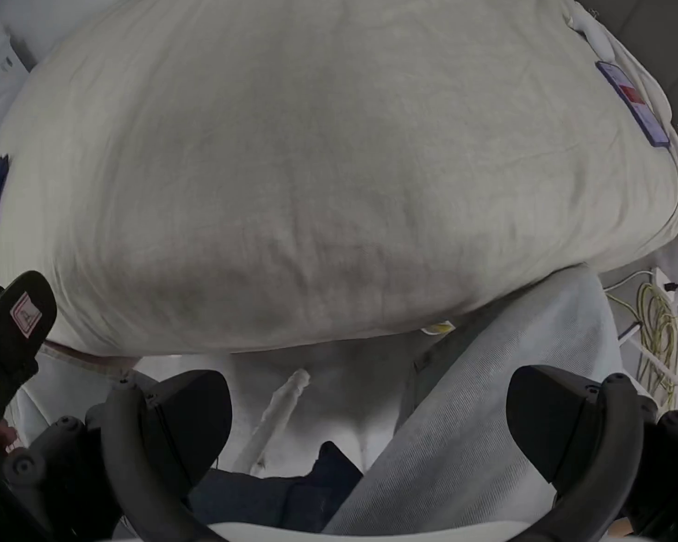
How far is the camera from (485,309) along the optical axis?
0.177m

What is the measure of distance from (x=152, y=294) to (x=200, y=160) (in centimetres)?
9.5

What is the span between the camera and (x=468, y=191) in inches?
5.74

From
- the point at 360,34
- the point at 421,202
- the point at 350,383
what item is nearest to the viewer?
the point at 421,202

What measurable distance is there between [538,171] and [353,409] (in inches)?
23.19

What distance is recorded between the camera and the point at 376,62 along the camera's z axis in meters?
0.170

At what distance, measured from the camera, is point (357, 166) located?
5.93 inches

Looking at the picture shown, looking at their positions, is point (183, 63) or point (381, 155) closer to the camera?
point (381, 155)

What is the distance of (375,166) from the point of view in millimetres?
150

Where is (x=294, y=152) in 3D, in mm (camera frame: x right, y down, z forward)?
(-30, -74, 154)

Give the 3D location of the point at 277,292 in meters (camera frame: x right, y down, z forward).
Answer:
(-0.035, 0.012, 0.148)

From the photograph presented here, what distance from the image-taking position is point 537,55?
0.170m

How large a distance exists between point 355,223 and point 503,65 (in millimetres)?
228

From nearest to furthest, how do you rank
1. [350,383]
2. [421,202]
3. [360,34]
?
[421,202]
[360,34]
[350,383]

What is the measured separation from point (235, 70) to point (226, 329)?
0.210 m

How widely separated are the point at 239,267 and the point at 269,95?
0.130m

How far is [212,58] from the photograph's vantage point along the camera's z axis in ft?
0.595

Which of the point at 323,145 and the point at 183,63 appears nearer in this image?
the point at 323,145

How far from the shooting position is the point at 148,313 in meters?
0.148

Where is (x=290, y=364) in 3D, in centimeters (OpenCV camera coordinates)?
(-11.5, 21.9, 59.1)

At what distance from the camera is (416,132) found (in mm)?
154

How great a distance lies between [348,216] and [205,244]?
0.285 feet
